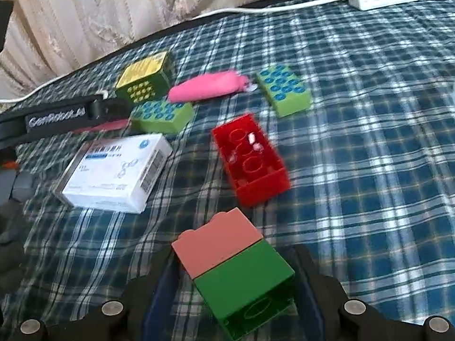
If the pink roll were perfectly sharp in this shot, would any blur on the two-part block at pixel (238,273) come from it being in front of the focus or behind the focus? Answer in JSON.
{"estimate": "in front of the focus"}
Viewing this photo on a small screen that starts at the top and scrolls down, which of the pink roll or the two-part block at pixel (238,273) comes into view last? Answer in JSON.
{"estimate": "the two-part block"}
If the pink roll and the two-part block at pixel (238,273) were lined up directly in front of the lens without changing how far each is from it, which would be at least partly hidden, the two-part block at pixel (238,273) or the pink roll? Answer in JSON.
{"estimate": "the pink roll"}
